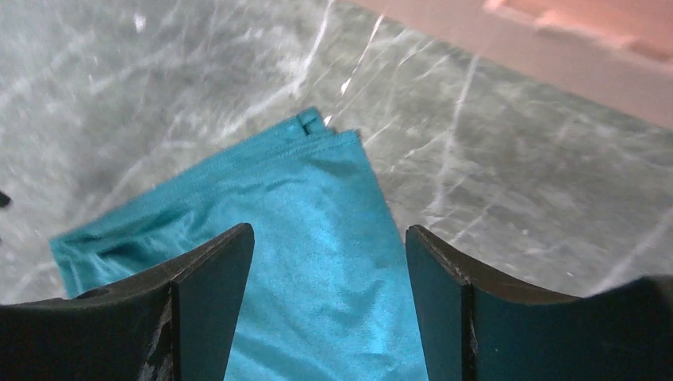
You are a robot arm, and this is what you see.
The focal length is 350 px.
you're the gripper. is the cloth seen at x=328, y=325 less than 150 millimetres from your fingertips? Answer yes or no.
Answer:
yes
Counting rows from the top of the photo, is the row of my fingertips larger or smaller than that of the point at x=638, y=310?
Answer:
smaller
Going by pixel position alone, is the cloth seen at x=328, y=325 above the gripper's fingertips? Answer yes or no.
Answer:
no
